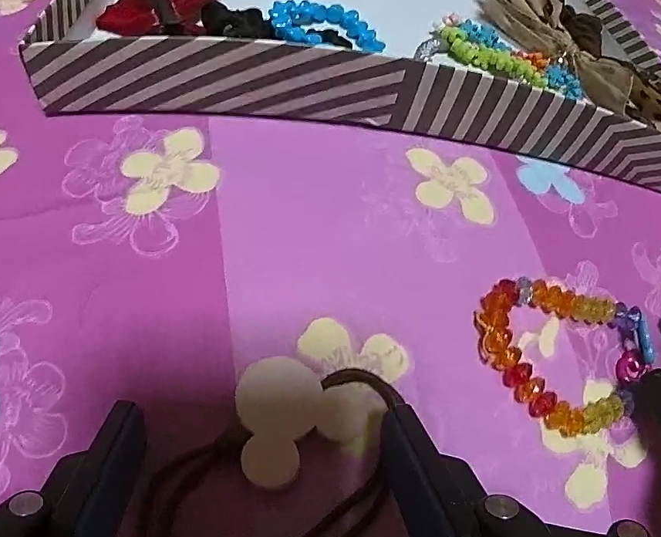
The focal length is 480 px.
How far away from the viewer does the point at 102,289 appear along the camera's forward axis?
0.134m

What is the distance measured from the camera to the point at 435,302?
151 millimetres

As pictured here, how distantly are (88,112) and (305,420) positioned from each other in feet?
0.502

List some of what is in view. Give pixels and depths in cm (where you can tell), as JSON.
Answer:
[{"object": "striped cardboard box lid", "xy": [237, 82], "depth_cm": 16.4}, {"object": "blue beaded bracelet", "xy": [315, 13]}, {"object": "cream clover-shaped charm", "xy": [275, 421], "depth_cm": 11.8}, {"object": "green beaded bracelet", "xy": [495, 55]}, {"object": "pink flowered bedspread", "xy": [36, 228], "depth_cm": 14.1}, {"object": "red velvet bow", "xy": [163, 1], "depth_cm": 18.5}]

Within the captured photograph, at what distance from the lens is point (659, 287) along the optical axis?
0.577ft

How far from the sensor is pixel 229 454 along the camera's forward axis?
0.116m

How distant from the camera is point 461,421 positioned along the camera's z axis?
132 millimetres

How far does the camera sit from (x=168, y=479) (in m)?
0.110

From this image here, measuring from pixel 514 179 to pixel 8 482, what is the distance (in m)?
0.212

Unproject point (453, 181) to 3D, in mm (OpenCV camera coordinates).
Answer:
(48, -34, 181)

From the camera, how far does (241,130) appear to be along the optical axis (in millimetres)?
177

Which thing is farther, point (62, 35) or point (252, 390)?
point (62, 35)

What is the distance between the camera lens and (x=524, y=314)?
0.508ft

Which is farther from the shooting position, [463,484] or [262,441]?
[262,441]

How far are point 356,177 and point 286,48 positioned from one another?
0.174 feet

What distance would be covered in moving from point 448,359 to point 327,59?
107 mm

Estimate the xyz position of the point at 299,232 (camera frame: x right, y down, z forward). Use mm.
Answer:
(-10, -12, 156)

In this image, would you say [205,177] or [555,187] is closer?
[205,177]
